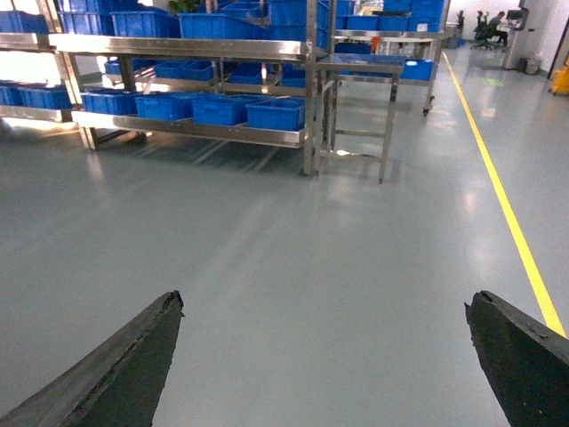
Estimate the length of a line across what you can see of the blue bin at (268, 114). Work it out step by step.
Actual size ≈ 38.7 cm
Edges: (247, 114), (304, 114)
Size in the image = 304 - 247 = 57 px
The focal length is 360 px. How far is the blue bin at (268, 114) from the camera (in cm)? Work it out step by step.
Distance = focal length × actual size / size in the image = 360 × 38.7 / 57 = 244.4 cm
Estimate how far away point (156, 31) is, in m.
2.33
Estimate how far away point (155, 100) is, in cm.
255.2
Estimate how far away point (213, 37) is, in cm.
227.1
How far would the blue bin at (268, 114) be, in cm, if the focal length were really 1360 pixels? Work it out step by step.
Distance = focal length × actual size / size in the image = 1360 × 38.7 / 57 = 923.4 cm
